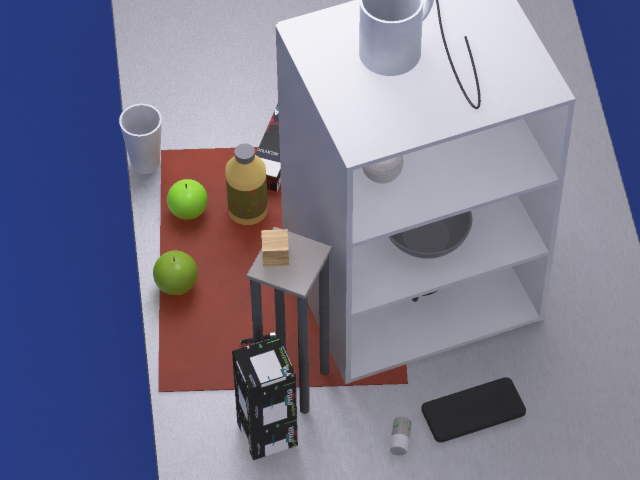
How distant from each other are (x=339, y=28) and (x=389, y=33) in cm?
13.4

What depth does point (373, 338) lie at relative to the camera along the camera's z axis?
3106 mm

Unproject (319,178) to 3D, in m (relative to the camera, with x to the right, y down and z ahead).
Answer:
(-0.001, -0.083, 2.831)

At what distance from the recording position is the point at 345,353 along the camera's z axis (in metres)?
3.006

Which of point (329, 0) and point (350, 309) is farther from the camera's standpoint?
point (329, 0)

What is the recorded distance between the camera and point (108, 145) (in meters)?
4.185

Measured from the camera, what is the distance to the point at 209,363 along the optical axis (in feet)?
10.144

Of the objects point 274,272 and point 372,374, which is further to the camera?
point 372,374

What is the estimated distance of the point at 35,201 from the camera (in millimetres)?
4102

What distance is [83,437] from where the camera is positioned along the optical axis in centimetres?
378.2

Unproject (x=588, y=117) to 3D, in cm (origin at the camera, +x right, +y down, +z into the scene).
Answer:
(43.0, -19.6, 337.0)

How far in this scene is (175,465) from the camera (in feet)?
9.815

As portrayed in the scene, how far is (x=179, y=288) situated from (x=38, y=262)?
945 mm

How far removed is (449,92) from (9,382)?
1.412m

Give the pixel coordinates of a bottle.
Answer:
(246, 186)

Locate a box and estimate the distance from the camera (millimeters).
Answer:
(265, 397), 2876 millimeters

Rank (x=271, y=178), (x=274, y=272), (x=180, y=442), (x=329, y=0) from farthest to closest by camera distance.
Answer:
(x=329, y=0) > (x=271, y=178) > (x=180, y=442) > (x=274, y=272)

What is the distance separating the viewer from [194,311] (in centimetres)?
314.7

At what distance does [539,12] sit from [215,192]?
25.61 inches
